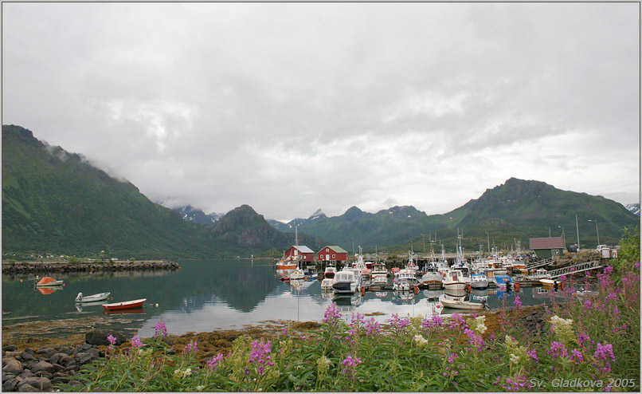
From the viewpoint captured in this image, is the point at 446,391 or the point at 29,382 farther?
the point at 29,382

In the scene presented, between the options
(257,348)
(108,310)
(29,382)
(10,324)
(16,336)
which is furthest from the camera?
(108,310)

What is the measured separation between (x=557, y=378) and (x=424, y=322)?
7.88 ft

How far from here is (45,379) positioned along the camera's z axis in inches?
509

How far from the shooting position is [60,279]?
78.9m

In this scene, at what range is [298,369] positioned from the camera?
6488 millimetres

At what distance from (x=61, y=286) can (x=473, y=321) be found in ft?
246

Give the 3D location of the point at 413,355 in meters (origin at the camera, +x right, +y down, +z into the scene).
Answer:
(1.68, 2.87, 6.70)

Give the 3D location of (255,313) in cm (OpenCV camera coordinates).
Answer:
(-646, 1147, 3628)

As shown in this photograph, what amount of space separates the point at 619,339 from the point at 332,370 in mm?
5420

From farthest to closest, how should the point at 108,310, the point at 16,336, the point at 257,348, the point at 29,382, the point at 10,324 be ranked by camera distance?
the point at 108,310
the point at 10,324
the point at 16,336
the point at 29,382
the point at 257,348

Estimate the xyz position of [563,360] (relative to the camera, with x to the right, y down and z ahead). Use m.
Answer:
(3.55, 2.40, 5.40)

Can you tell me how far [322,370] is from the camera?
5.75 meters

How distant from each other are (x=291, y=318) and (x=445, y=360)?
28702mm

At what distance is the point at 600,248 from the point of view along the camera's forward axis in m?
70.3

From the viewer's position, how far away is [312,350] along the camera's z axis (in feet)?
23.1

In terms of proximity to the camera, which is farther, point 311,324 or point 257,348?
point 311,324

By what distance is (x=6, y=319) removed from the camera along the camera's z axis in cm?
3222

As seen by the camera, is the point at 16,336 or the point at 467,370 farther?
the point at 16,336

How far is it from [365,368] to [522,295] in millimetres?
47084

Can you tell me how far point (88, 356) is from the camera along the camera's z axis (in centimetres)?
1708

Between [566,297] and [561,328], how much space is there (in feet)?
13.2

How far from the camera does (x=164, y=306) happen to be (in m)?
40.8
